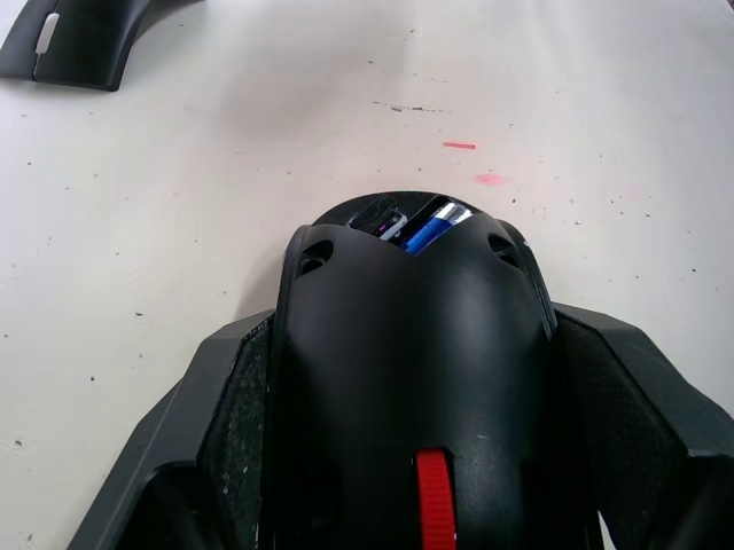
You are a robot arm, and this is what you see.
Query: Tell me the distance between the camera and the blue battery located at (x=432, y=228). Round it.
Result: approx. 4 inches
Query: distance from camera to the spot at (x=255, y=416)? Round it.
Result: approx. 3 inches
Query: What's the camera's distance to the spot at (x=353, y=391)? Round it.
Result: approx. 3 inches
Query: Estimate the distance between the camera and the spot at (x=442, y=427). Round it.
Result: approx. 3 inches
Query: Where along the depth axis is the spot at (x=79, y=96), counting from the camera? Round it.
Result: approx. 7 inches
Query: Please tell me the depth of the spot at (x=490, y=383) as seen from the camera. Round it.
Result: approx. 3 inches
